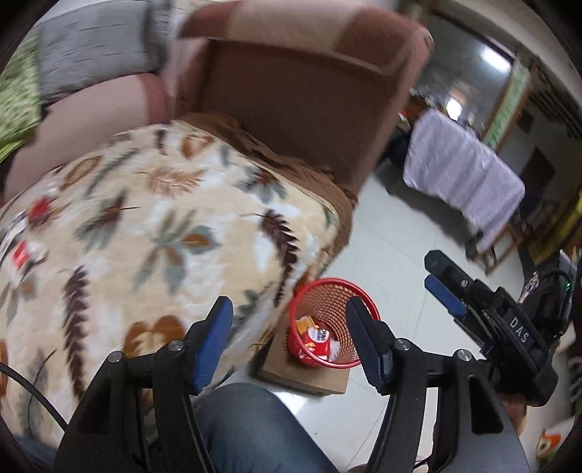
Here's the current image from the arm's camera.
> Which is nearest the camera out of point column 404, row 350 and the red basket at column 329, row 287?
point column 404, row 350
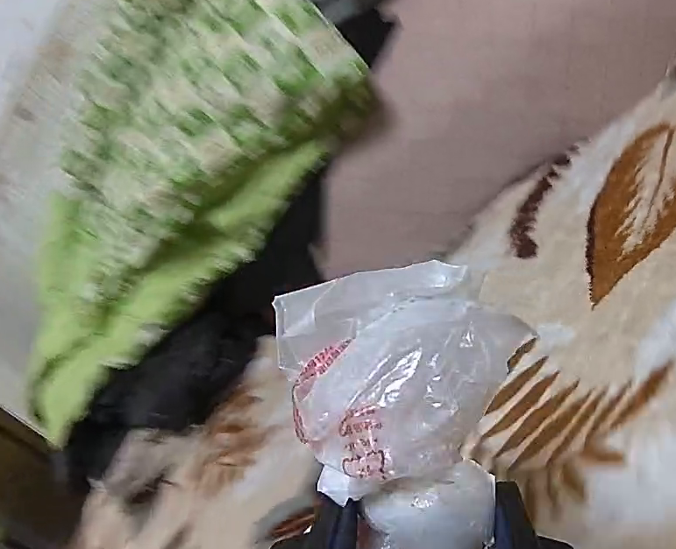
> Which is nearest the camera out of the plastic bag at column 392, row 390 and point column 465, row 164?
the plastic bag at column 392, row 390
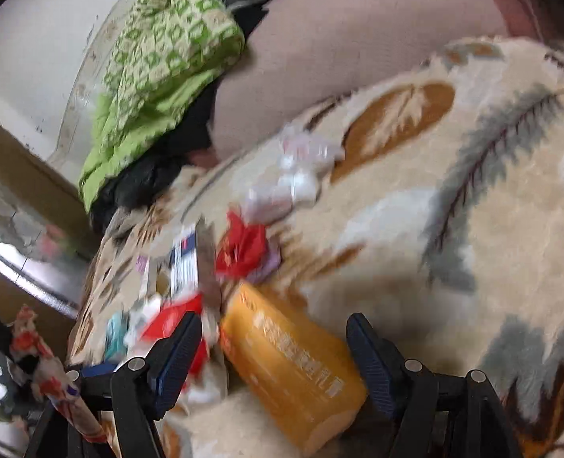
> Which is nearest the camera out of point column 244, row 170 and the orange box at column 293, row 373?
the orange box at column 293, row 373
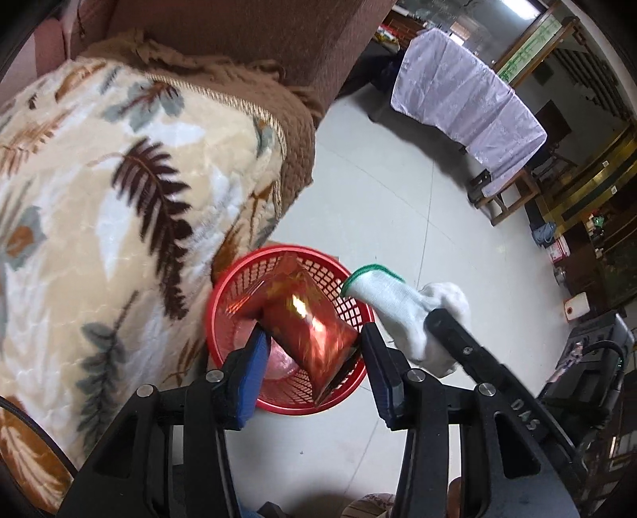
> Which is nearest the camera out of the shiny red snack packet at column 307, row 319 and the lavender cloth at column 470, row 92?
the shiny red snack packet
